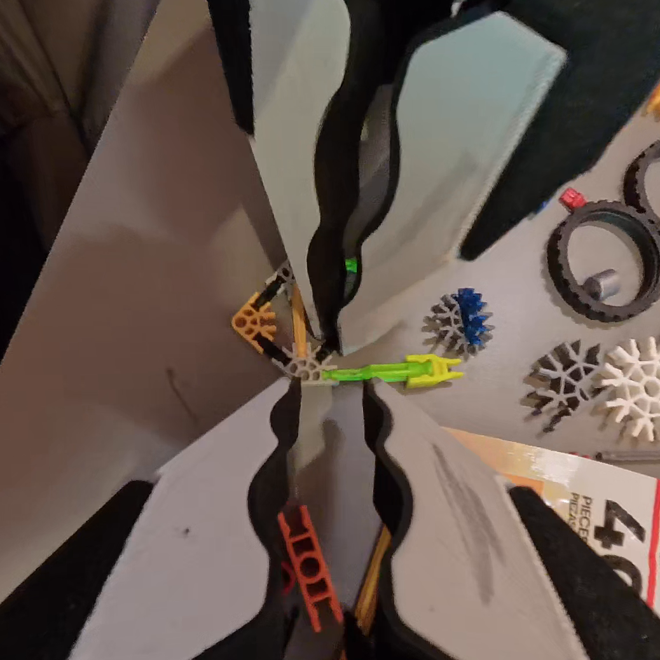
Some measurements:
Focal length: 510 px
Query: From where this photo was taken, how far away is pixel 154,3, in cm? Answer in a sentence.
Result: Pixel 154,3 sits 37.6 cm from the camera.
Query: Quick one: depth of pixel 88,477, in cm? Answer in a sentence.
Result: The z-distance from the camera to pixel 88,477 is 15.1 cm.
Query: What distance separates pixel 470,104 from the camera, in cm? Answer in a sentence.
Result: From the look of it, pixel 470,104 is 10.1 cm from the camera.
Query: What distance is pixel 234,74 from the camera at, in cm? Answer in a sentence.
Result: Pixel 234,74 has a depth from the camera of 12.9 cm.
Query: Is pixel 504,248 at a shallower depth than pixel 83,597?
Result: no
